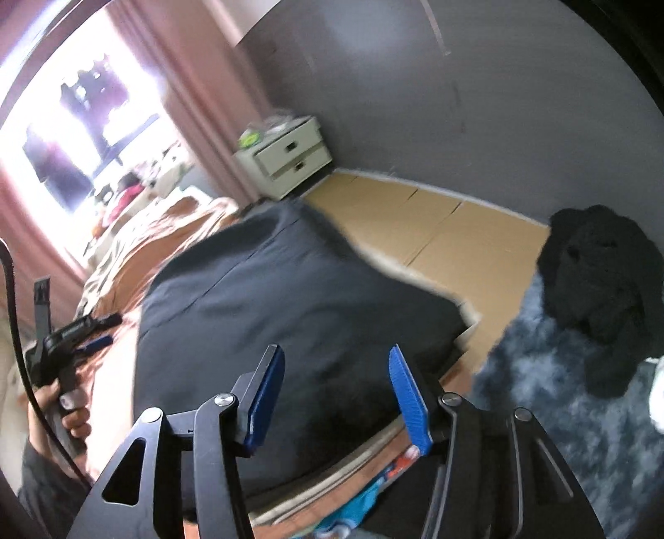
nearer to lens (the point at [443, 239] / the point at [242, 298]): The point at [242, 298]
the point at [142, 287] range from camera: 0.659 m
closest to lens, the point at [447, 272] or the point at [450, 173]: The point at [447, 272]
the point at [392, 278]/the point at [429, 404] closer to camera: The point at [429, 404]
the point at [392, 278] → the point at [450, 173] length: 0.980 m
